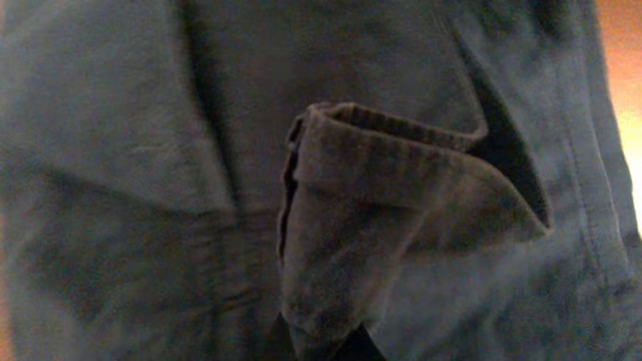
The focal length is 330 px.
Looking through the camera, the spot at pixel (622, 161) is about 15.3 cm away.
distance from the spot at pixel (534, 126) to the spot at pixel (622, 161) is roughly 4.3 cm
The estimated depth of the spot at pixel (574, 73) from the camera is 16.1 cm.
